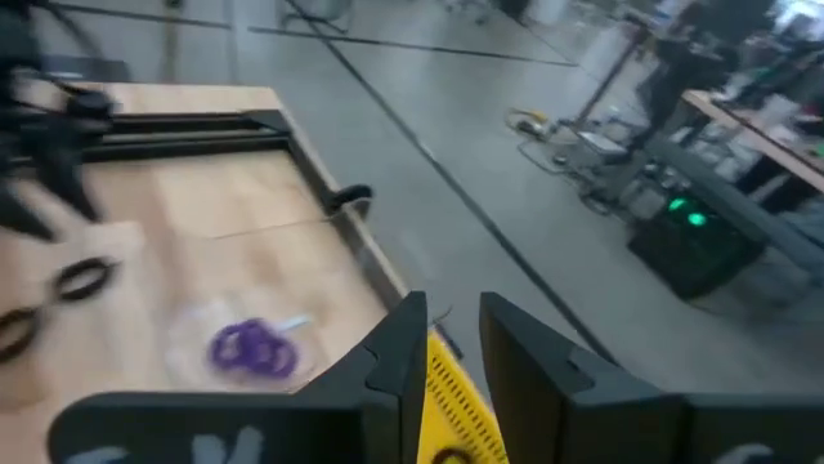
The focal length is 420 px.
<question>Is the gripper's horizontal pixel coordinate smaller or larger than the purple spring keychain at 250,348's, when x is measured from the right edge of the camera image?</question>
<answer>Smaller.</answer>
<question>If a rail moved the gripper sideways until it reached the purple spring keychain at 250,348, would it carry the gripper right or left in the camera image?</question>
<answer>Left.</answer>
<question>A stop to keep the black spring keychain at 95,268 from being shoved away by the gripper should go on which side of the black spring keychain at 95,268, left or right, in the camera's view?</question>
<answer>Left.</answer>
